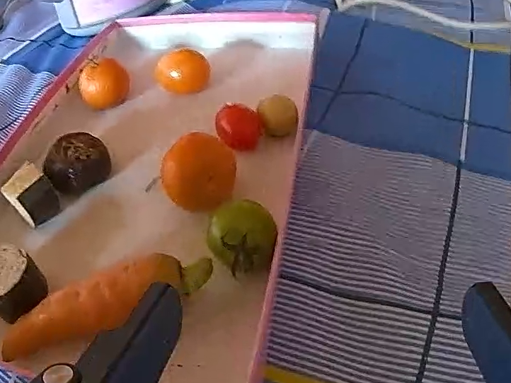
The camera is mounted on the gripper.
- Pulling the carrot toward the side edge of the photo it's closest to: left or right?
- left
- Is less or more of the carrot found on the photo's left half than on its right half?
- more
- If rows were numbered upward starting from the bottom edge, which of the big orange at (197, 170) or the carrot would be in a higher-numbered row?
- the big orange
